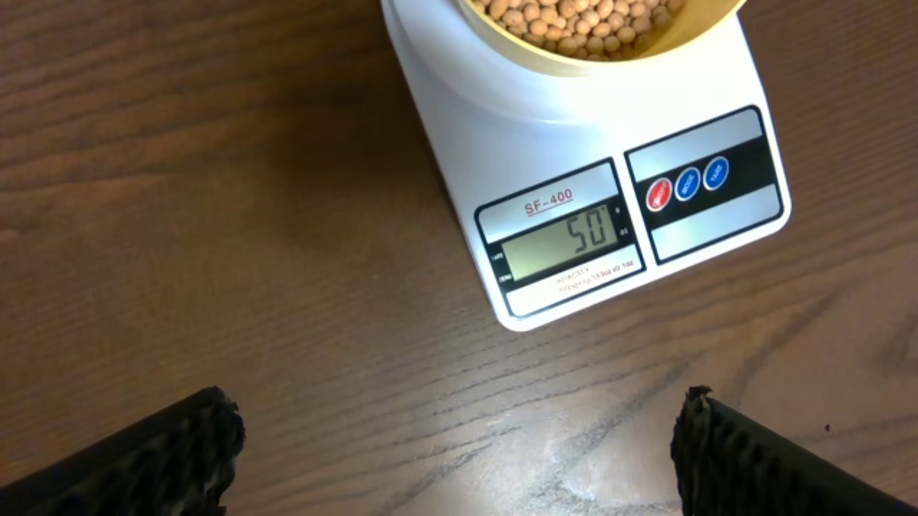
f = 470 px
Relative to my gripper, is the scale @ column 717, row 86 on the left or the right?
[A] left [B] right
B

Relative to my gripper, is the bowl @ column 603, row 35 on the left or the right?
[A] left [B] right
B

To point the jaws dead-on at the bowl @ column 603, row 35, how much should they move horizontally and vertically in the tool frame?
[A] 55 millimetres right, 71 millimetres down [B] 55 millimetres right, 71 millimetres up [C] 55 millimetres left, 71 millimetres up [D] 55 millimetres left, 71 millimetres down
B

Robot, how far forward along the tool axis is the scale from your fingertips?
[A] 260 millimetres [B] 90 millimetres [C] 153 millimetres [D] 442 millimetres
C

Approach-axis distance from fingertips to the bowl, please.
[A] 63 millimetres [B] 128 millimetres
B

